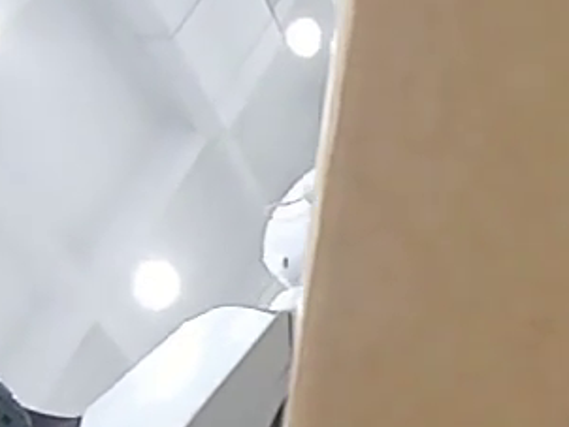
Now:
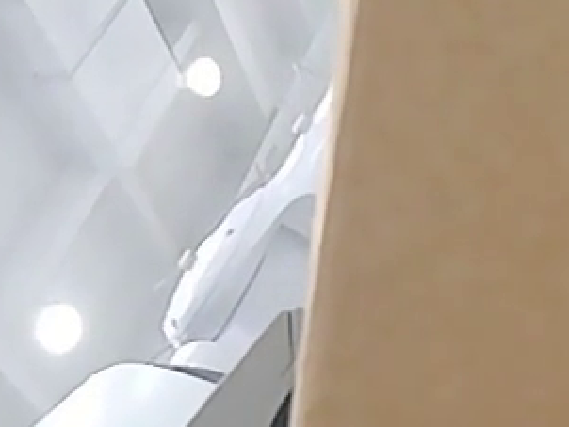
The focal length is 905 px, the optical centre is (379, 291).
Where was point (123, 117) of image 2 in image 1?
[223, 78]
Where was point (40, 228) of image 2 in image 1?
[141, 185]
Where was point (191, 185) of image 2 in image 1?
[287, 145]
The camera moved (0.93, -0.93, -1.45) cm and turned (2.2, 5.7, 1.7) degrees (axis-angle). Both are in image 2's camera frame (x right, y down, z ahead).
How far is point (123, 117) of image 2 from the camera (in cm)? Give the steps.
In image 1: (223, 78)
Lens distortion: small
Corrected for the turn = (223, 78) rotated by (-2.2, -5.7, -1.7) degrees = (124, 116)
Disparity in x = 124 - 123 = 1 px, too small to triangulate
Estimated depth ≈ 441.1 cm
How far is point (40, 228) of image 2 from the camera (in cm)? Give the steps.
In image 1: (141, 185)
Lens distortion: small
Corrected for the turn = (141, 185) rotated by (-2.2, -5.7, -1.7) degrees = (40, 226)
Disparity in y = 226 - 228 = -2 px, too small to triangulate
Estimated depth ≈ 422.7 cm
